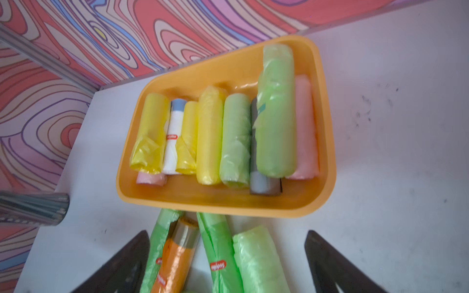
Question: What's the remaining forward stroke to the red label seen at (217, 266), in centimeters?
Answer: 6.7

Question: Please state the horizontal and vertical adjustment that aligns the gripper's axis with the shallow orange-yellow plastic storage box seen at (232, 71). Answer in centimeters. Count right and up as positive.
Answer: [0.8, 6.7]

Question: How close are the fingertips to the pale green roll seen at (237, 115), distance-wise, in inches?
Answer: 8.0

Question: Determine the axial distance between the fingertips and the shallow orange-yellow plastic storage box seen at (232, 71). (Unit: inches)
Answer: 11.2

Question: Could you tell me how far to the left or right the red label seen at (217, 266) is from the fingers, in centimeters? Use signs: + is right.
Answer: -1.3

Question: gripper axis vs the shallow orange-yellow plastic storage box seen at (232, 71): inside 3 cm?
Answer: no

